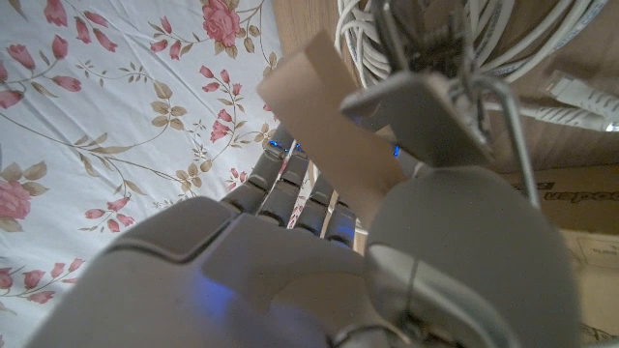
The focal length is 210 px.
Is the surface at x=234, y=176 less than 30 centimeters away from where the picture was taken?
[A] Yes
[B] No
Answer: [B] No
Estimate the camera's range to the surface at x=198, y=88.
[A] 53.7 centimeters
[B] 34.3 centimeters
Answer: [B] 34.3 centimeters
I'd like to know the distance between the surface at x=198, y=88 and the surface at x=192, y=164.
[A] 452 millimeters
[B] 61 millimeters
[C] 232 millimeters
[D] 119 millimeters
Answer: [D] 119 millimeters
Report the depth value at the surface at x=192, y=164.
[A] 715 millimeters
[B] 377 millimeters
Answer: [B] 377 millimeters
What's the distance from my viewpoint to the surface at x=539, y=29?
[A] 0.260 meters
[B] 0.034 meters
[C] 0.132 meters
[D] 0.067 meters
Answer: [C] 0.132 meters
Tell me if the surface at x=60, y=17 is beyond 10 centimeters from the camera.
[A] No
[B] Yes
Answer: [B] Yes
